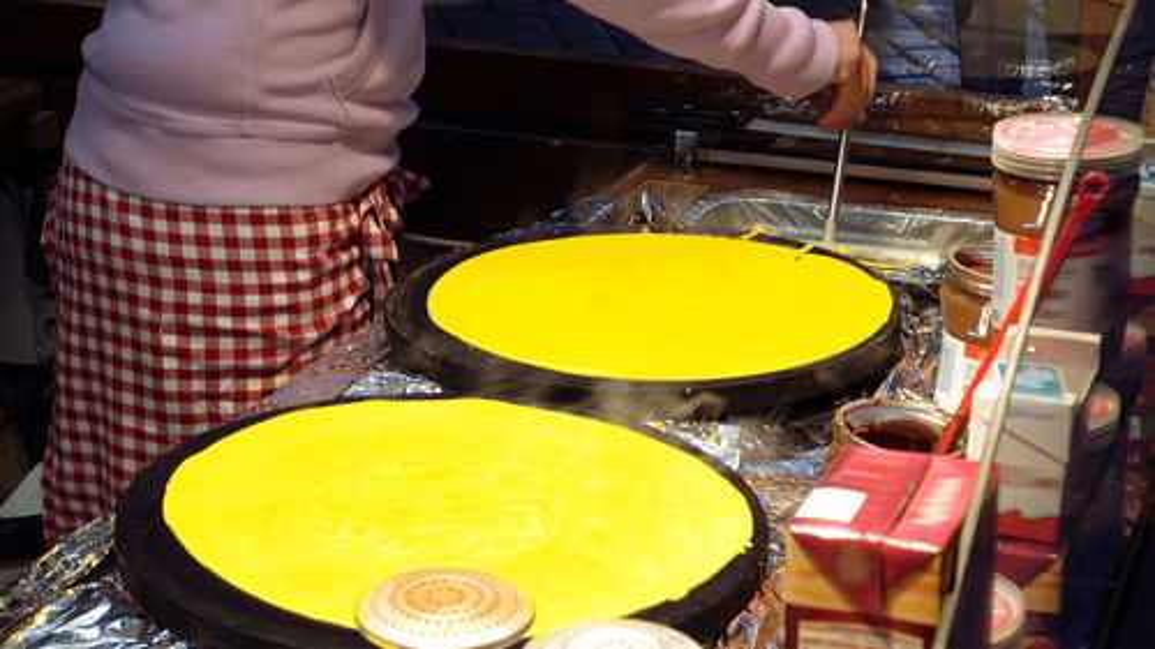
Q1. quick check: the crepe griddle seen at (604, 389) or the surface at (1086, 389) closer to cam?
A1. the surface at (1086, 389)

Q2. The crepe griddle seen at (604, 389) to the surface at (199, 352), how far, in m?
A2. around 0.68 metres

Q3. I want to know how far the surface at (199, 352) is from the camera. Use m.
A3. around 2.29 metres

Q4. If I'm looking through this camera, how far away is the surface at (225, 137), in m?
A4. around 2.21 metres

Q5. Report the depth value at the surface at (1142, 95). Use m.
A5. around 1.23 metres

